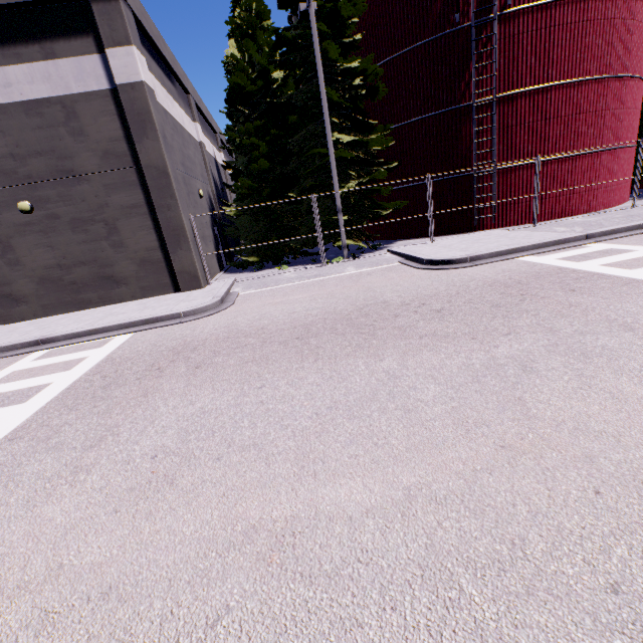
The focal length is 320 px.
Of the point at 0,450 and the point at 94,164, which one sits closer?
the point at 0,450

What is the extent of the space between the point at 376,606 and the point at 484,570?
2.54ft

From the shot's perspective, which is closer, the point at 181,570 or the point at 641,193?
the point at 181,570

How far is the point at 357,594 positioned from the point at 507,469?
66.8 inches

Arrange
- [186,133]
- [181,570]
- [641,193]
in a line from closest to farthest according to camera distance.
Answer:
[181,570]
[186,133]
[641,193]

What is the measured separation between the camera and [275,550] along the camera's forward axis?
2.56 m

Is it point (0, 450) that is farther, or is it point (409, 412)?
point (0, 450)

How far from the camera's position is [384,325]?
6.82 m

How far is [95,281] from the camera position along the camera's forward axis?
43.1ft

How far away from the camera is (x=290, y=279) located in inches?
515

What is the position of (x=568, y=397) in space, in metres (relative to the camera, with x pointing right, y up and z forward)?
(2.83, -0.87, 3.69)

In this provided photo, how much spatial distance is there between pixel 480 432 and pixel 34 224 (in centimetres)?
1617

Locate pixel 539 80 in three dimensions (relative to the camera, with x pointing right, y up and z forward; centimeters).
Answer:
(994, 1099, 1469)

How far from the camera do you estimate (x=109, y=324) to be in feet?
32.8

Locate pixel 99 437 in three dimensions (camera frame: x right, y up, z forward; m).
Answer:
(-3.12, -1.63, 4.52)

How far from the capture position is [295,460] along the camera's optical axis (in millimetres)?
3459

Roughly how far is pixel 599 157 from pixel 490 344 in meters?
17.8

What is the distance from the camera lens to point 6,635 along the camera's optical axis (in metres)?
2.29

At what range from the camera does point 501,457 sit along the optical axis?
3045 millimetres

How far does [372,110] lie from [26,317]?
64.8ft

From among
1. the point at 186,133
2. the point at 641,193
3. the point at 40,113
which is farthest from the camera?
the point at 641,193

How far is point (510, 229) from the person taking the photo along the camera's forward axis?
1541cm

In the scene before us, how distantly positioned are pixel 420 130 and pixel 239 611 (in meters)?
19.8
